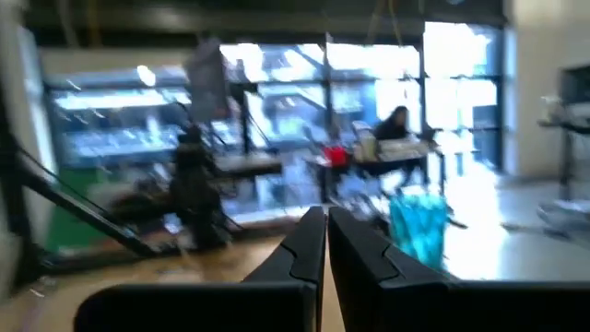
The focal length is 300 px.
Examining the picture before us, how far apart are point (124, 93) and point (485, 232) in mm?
4092

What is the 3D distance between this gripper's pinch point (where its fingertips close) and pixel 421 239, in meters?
0.374

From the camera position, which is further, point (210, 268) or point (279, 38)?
point (279, 38)

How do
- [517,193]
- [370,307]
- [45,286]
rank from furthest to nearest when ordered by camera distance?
[517,193] → [45,286] → [370,307]

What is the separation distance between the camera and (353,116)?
3971 millimetres

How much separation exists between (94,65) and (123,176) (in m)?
1.257

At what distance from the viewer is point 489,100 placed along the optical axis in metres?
4.400

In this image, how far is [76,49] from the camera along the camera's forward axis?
3.197 m

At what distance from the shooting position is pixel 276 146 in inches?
149.07

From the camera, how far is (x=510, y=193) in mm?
4099

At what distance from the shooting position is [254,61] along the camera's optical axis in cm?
361.0

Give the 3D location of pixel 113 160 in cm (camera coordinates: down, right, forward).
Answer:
(-7.9, -214.7, 339.8)

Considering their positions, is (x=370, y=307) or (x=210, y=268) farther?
(x=210, y=268)

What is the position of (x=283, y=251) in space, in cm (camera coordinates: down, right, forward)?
(2.0, -0.4, 7.1)

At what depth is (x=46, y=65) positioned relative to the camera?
3146 millimetres

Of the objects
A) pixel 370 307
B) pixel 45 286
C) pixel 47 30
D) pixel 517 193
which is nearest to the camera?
pixel 370 307

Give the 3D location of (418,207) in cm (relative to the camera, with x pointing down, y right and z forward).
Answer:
(6.1, 17.5, 44.6)

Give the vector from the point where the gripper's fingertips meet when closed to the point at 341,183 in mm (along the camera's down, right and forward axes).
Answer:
(179, 482, 3572)

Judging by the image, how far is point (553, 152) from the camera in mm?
4387

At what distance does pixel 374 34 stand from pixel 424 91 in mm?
1043

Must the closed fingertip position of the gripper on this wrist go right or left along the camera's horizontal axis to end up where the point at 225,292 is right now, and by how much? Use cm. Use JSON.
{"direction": "left", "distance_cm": 1.9}

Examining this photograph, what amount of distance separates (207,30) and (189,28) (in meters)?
0.205

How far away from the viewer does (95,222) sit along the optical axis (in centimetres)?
64.9

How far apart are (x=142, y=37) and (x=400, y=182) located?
11.488 feet

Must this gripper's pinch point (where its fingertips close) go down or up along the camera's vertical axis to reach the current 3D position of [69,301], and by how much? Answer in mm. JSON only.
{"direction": "down", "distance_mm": 220}

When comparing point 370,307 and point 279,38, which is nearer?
point 370,307

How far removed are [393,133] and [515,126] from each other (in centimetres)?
229.8
